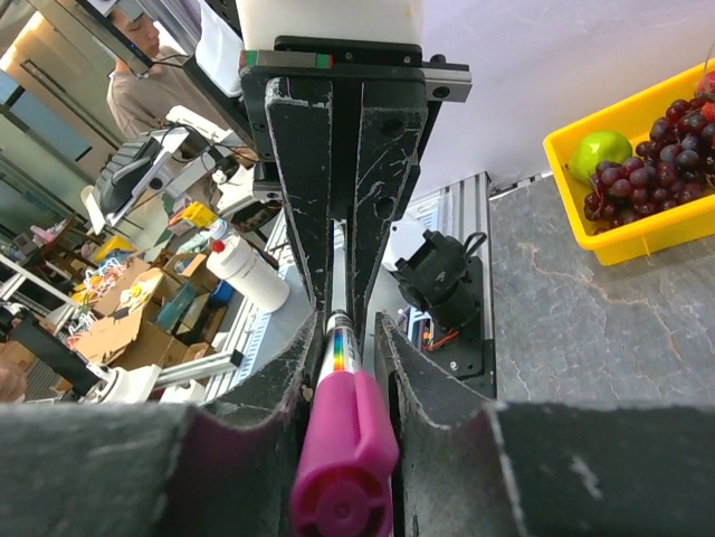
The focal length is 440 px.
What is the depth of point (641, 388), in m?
0.42
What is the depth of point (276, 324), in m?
0.88
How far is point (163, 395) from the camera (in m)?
0.96
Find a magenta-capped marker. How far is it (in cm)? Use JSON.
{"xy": [341, 498], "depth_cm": 6.3}
